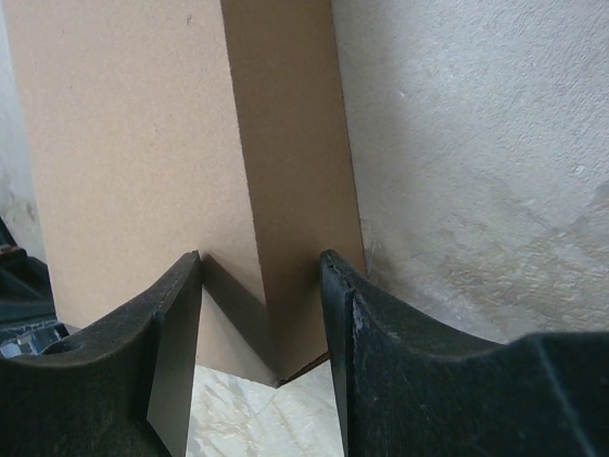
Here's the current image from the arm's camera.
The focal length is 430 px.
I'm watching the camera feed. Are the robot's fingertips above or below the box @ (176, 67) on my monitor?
Below
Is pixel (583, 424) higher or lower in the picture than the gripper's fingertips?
Lower
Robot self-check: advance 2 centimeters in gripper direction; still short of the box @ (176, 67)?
Yes
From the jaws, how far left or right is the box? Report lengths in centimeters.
Left by 3.0 centimeters
